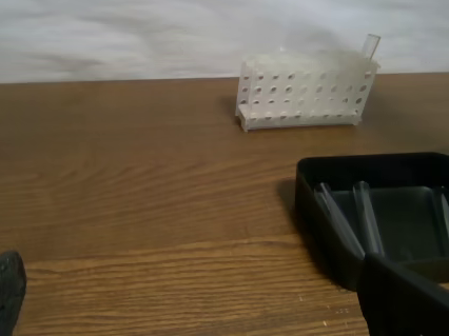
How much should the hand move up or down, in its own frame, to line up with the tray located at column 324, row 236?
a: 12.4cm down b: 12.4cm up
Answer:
a
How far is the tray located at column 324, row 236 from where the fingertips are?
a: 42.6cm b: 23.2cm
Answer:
b
